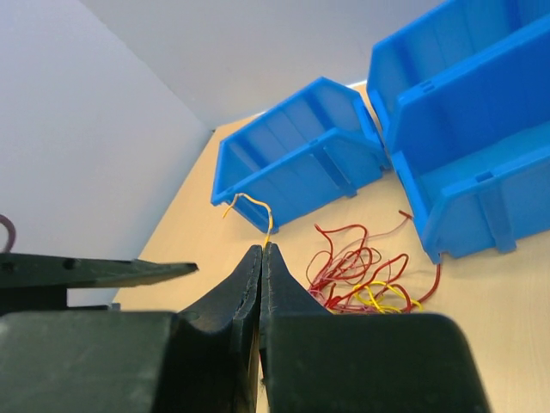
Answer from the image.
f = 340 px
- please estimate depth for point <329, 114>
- around 54.2 cm
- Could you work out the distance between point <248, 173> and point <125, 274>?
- around 38.8 cm
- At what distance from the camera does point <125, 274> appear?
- around 22.8 cm
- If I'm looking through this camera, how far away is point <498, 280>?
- around 31.3 cm
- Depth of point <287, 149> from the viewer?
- around 58.9 cm
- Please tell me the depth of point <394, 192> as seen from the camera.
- around 44.6 cm
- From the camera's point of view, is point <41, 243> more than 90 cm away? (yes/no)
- no
